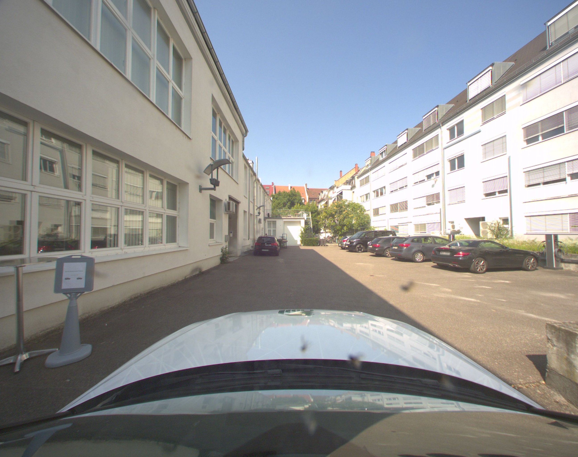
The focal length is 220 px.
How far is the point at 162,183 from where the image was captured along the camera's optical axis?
22.1ft

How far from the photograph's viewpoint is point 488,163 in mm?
17495

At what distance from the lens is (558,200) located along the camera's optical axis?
43.4 feet

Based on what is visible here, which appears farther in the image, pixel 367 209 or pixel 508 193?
pixel 367 209

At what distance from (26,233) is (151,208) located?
107 inches

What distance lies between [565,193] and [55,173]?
23602mm

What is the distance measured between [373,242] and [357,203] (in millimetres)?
24191

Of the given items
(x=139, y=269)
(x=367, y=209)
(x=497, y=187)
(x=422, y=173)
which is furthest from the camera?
(x=367, y=209)

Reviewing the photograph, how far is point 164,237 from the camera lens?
6.43 meters

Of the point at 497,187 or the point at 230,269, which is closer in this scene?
the point at 230,269

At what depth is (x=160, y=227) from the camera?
21.1 ft

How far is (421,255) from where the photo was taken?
11732 millimetres

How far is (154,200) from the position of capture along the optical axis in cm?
637

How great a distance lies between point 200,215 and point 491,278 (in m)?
10.5

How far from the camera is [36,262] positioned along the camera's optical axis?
3.20 m

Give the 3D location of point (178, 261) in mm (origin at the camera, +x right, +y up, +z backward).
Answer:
(-3488, -1025, -6593)

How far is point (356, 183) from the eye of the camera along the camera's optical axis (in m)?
43.1

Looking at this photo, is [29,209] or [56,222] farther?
[56,222]

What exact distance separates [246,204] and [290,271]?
11965 mm

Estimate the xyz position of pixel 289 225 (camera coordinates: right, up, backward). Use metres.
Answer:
(-0.47, 0.20, -31.64)

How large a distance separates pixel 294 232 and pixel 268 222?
3970mm

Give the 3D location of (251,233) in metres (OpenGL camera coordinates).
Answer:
(-4.25, -0.59, -22.07)

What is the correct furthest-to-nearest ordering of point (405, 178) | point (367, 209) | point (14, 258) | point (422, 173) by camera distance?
point (367, 209) > point (405, 178) > point (422, 173) > point (14, 258)
